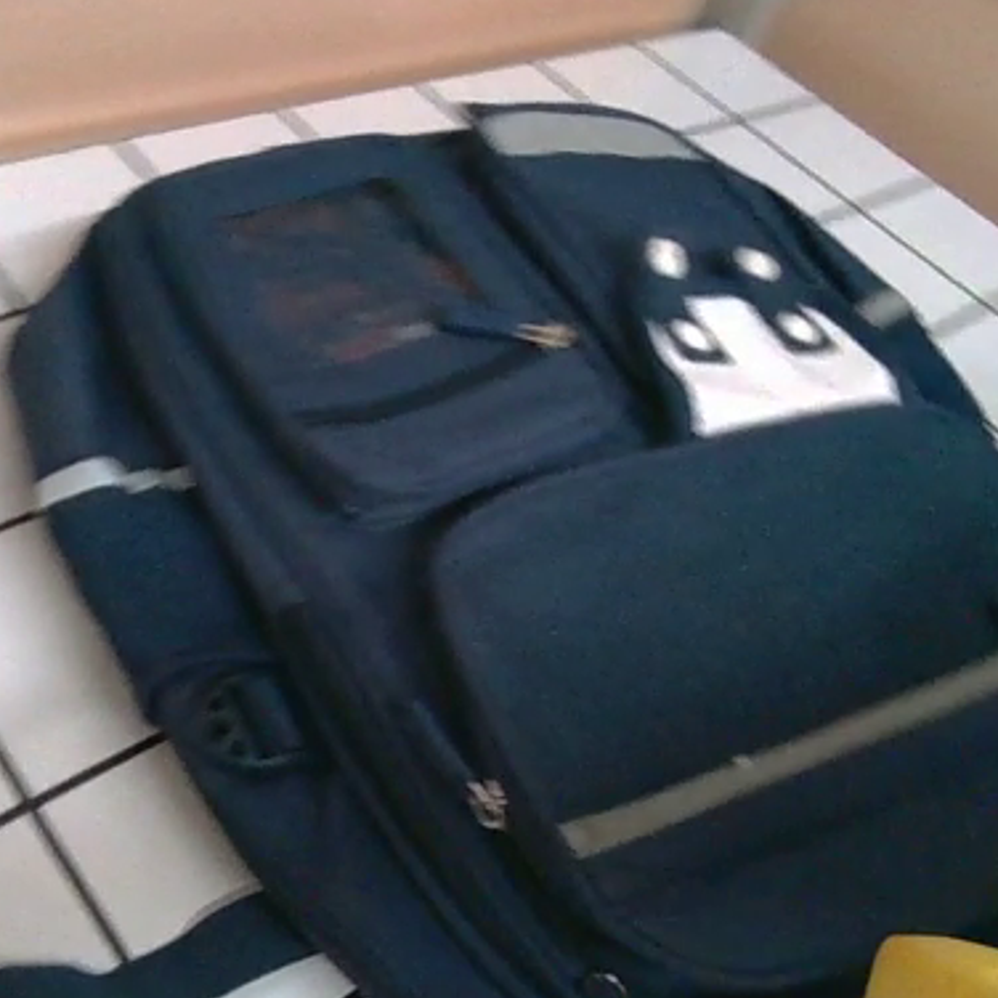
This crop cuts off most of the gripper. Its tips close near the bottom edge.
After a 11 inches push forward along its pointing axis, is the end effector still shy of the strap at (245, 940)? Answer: nope
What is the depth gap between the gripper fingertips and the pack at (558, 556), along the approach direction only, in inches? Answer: 8.7 inches
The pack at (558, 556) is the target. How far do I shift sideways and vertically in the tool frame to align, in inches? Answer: right: 2.2 inches and down: 2.1 inches
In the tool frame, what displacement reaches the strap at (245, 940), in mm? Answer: left: 35 millimetres, down: 145 millimetres and forward: 156 millimetres
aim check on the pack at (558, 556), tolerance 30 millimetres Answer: nope
